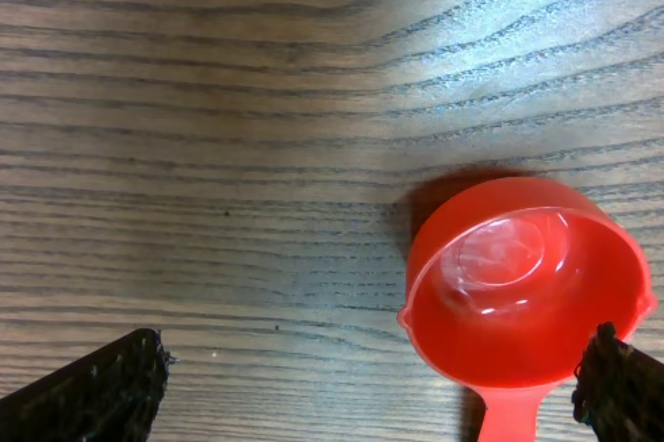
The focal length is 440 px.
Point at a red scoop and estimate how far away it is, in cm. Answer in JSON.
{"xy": [528, 272], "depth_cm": 14.4}
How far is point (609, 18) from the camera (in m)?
0.12
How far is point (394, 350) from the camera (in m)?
0.16
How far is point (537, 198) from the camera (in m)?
0.11
